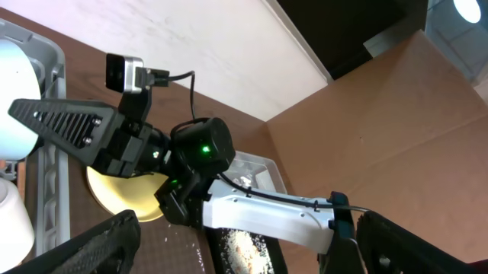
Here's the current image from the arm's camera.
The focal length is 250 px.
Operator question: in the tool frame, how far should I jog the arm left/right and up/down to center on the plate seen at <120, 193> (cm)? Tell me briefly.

Shift 22.7 centimetres left and 21.7 centimetres down.

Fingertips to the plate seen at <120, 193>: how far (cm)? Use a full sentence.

Right now, the plate seen at <120, 193> is 42.4 centimetres from the gripper tips.

